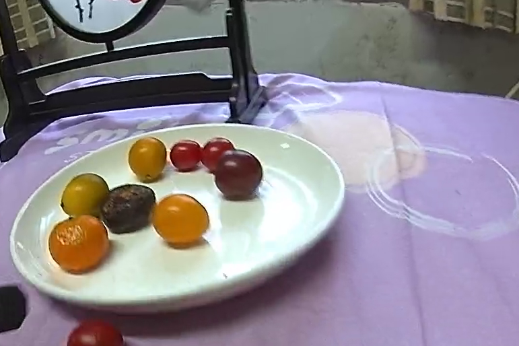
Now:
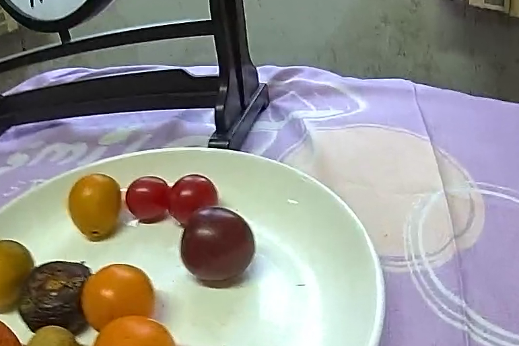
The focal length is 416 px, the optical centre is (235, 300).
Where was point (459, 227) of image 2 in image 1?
[403, 166]
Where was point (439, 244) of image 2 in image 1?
[389, 176]
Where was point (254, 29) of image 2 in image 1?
[255, 45]
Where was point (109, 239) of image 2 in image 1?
[157, 182]
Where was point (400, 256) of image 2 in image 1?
[360, 183]
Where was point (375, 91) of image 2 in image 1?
[349, 89]
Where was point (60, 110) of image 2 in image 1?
[99, 106]
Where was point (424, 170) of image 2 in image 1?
[381, 136]
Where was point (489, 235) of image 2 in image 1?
[426, 172]
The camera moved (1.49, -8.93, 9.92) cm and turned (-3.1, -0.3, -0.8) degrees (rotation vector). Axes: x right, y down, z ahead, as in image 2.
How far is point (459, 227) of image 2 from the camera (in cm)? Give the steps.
Same point in image 1: (403, 166)
Lens distortion: too large to triangulate
Depth by eye ≈ 23.2 cm
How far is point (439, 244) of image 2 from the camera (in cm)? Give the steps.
Same point in image 1: (389, 176)
Lens distortion: too large to triangulate
Depth by eye ≈ 22.5 cm
